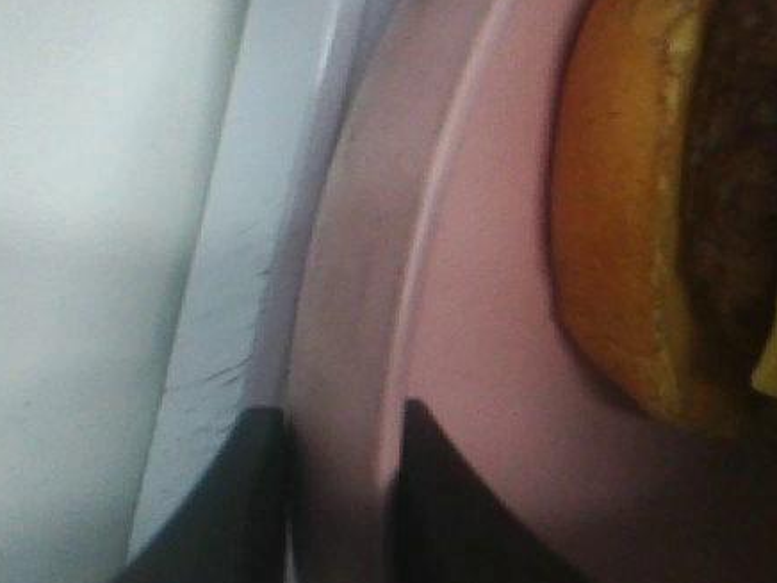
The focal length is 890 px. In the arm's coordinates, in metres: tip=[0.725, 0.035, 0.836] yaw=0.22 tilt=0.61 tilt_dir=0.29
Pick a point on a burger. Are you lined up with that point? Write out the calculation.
Burger: pixel (679, 179)
Spot straight below the gripper: (79, 276)
Gap right in the picture ≈ 0.066 m
Gap up in the picture ≈ 0.032 m
Picture right, in the arm's axes = (cos(yaw), sin(yaw)) = (cos(0.22), sin(0.22)) = (0.976, 0.218)
Picture up, in the arm's axes = (-sin(yaw), cos(yaw)) = (-0.218, 0.976)
Move = gap right × picture right + gap up × picture up = 0.066 × (0.976, 0.218) + 0.032 × (-0.218, 0.976) = (0.057, 0.046) m
New position = tip + move = (0.725, 0.035) + (0.057, 0.046) = (0.782, 0.081) m
Distance to move = √(0.057² + 0.046²) = 0.073 m
Lined up (within 0.02 m)? 0.073 ≥ 0.02, so no
